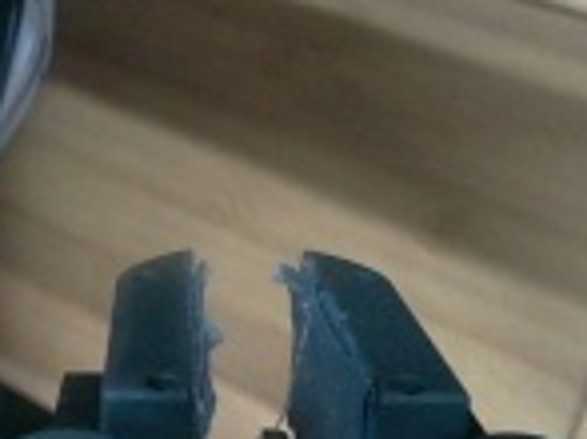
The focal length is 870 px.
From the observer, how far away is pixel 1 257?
196mm

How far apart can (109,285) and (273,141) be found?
67 mm

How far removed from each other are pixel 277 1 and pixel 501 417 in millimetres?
161

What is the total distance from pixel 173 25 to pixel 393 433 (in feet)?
0.71

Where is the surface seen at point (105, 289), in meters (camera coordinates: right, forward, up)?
(-0.043, 0.194, -0.016)

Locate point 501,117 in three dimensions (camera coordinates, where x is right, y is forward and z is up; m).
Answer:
(0.056, 0.256, 0.028)

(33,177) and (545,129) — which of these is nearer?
(33,177)

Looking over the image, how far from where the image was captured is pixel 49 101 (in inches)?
9.42

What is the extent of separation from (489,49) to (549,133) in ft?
0.13

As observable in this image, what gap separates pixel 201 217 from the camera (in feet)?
0.70

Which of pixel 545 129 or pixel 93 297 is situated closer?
pixel 93 297

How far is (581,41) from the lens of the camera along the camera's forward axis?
0.29 m

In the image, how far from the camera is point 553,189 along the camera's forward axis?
0.24 metres

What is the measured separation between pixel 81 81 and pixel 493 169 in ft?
0.38

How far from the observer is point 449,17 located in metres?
0.29

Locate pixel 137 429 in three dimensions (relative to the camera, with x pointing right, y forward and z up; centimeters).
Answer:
(-1.4, 7.5, -1.9)

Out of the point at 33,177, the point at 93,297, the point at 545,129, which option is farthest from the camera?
the point at 545,129

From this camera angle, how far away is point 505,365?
193 mm

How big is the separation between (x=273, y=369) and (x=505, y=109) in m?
0.12

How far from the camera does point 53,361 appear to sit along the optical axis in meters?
0.17

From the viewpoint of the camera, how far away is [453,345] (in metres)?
0.20

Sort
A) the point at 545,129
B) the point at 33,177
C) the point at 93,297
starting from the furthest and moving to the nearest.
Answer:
1. the point at 545,129
2. the point at 33,177
3. the point at 93,297
